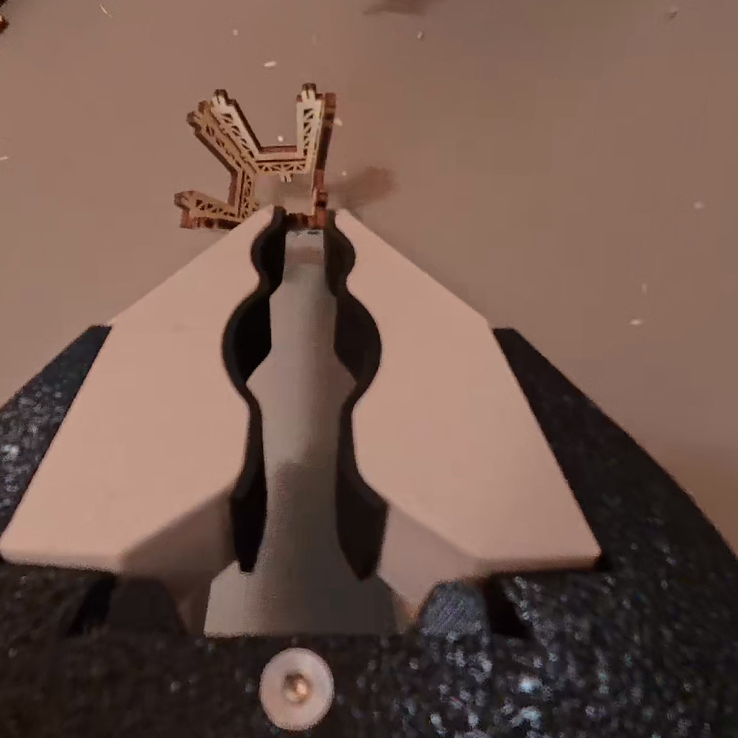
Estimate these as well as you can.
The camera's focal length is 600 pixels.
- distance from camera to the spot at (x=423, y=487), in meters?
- 0.076 meters from the camera.
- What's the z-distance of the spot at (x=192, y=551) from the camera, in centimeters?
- Its depth is about 7.0 centimeters.
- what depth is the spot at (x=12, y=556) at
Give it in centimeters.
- Estimated at 6.4 centimeters.
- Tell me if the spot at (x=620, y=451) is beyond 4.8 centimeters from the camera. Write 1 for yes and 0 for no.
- 1
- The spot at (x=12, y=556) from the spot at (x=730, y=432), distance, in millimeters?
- ~160 millimeters
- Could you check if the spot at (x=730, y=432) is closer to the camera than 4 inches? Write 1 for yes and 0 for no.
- 0
